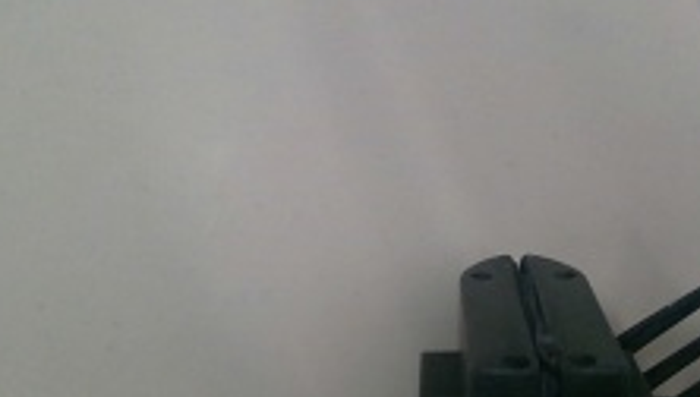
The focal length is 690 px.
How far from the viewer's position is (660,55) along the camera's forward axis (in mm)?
118

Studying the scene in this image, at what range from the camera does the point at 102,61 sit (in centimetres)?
12.8

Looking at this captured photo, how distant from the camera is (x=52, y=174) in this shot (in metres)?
0.124

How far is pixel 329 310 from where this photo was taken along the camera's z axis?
0.113 m

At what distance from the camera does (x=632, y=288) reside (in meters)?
0.108

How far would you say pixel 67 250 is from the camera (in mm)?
120

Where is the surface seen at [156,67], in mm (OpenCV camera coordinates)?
(-32, -22, 127)

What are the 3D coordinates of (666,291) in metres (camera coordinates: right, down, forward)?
(0.053, 0.015, 0.108)

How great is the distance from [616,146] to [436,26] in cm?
3.8

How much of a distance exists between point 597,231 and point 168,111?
0.076 m

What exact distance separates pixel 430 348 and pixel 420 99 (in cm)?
4.3

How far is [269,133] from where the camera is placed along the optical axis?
122 millimetres

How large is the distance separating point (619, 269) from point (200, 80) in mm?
78

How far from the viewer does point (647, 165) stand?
113 millimetres

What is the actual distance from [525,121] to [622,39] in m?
0.024

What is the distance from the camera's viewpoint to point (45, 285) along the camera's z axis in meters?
0.119

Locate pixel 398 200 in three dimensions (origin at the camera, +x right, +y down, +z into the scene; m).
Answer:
(0.009, 0.000, 0.116)

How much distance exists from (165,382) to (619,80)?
9.2 centimetres
